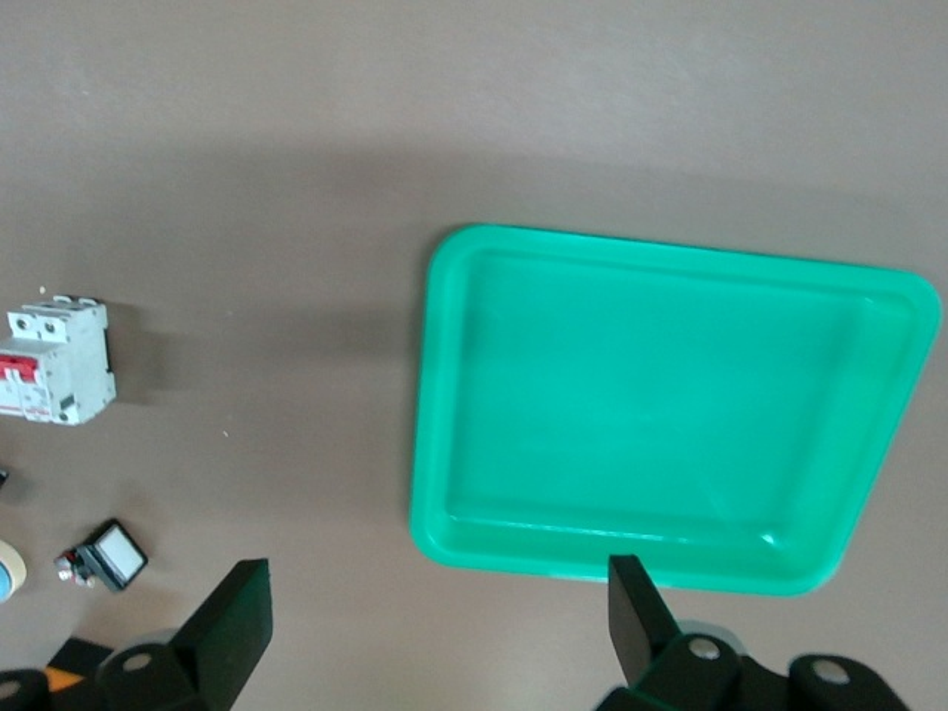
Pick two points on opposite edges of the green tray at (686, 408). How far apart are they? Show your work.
Real size ≈ 33.2 cm
Opposite edges: (419, 389), (890, 441)
Size in pixels = sqrt((890 - 419)^2 + (441 - 389)^2) = 474 px
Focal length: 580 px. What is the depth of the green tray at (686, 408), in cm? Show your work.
Distance = focal length * real size / size in pixels = 580 * 33.2 / 474 = 40.6 cm
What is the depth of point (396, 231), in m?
0.378
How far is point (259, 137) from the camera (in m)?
0.358
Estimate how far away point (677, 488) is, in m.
0.445
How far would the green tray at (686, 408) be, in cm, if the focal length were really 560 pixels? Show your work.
Distance = focal length * real size / size in pixels = 560 * 33.2 / 474 = 39.2 cm
